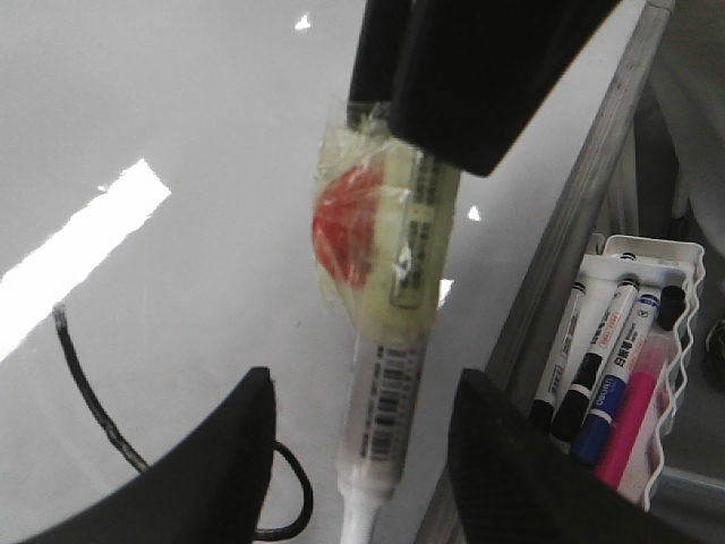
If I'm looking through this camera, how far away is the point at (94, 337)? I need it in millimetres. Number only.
174
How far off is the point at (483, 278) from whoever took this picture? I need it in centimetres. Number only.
23.3
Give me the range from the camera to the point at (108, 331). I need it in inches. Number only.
6.9
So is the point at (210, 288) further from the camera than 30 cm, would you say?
no
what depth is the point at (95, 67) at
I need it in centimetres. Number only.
22.1
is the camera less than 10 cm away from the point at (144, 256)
no
